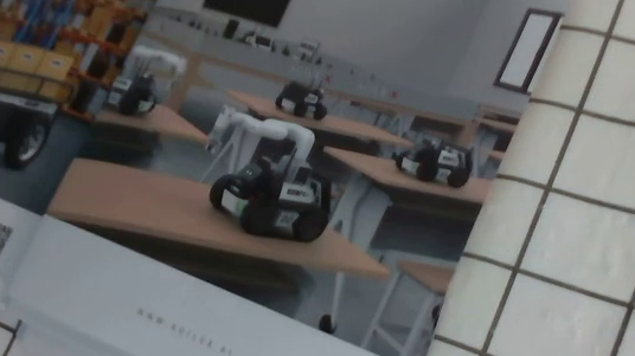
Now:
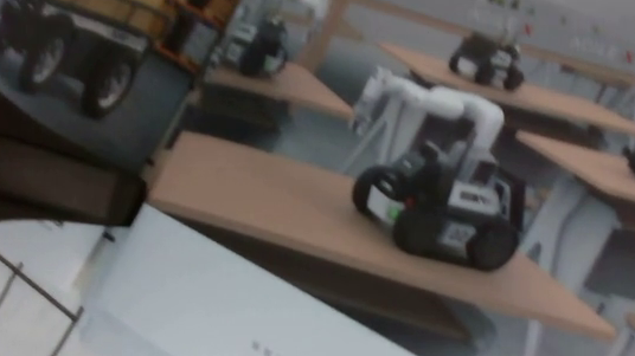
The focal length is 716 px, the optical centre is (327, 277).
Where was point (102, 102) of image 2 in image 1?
[22, 156]
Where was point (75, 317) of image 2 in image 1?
[14, 330]
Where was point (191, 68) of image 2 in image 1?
[92, 118]
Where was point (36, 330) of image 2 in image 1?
out of view
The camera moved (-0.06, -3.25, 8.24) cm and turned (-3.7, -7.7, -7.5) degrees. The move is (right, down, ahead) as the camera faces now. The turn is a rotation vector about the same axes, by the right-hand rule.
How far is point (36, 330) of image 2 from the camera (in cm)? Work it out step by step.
Same point in image 1: out of view, so can't triangulate
Estimated depth ≈ 34.1 cm
